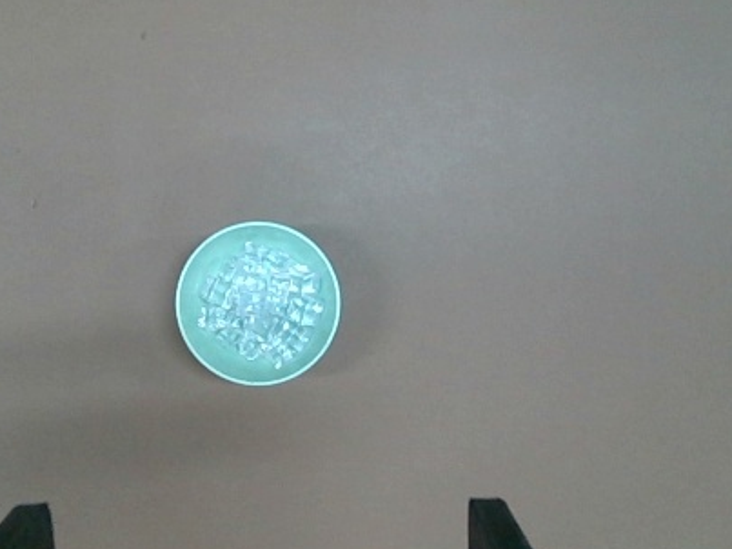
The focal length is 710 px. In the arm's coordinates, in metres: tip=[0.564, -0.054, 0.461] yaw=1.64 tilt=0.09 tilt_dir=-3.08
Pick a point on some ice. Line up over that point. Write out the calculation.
Ice: at (260, 299)
Spot straight below the gripper: (290, 312)
Error right in the image ≈ -0.025 m
Error up in the image ≈ 0.012 m
Image right, in the arm's axes = (cos(yaw), sin(yaw)) = (cos(1.64), sin(1.64)) = (-0.069, 0.998)
Image up, in the arm's axes = (-sin(yaw), cos(yaw)) = (-0.998, -0.069)
Move = error right × image right + error up × image up = -0.025 × (-0.069, 0.998) + 0.012 × (-0.998, -0.069) = (-0.010, -0.026) m
Target = tip + move = (0.564, -0.054) + (-0.010, -0.026) = (0.554, -0.080) m
Distance to move = √((-0.010)² + (-0.026)²) = 0.028 m
Already lined up (within 0.02 m)? 0.028 ≥ 0.02, so no
